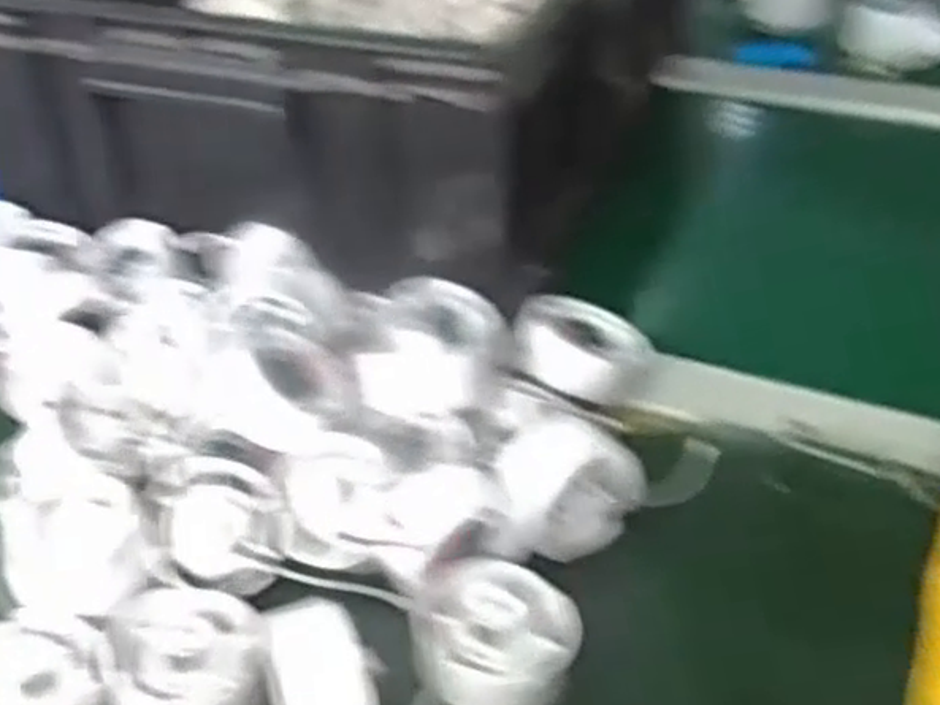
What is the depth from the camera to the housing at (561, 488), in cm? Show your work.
Opposite edges: (494, 479), (646, 479)
Actual size across the view ≈ 6.3 cm
Size in pixels = 646 - 494 = 152 px
Focal length ≈ 1140 px
Distance = focal length * actual size / size in pixels = 1140 * 6.3 / 152 = 47.2 cm
